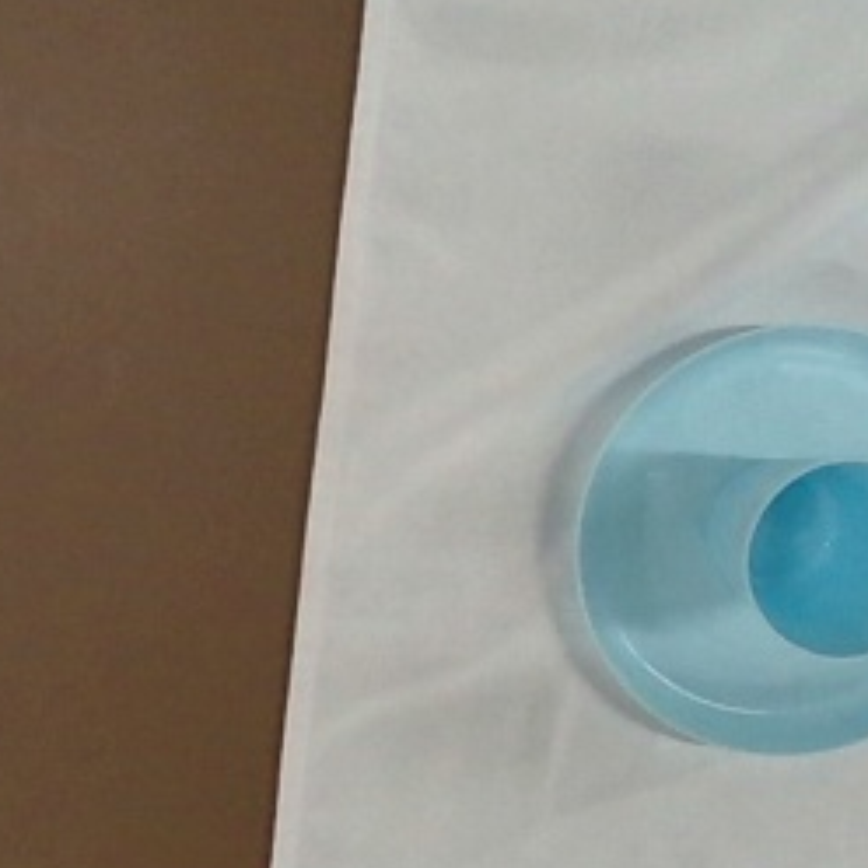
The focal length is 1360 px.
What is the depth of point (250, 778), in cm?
61.3
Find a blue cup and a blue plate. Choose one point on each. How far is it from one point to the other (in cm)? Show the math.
Blue cup: pixel (848, 561), depth ≈ 55.4 cm
Blue plate: pixel (649, 607), depth ≈ 58.8 cm
Difference in the image plane ≈ 7.5 cm
Depth difference = 58.8 − 55.4 = 3.4 cm
Distance = √(difference in the image plane² + depth difference²) = √(7.5² + 3.4²) = 8.2 cm
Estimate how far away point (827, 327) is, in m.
0.57
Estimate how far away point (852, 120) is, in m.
0.56
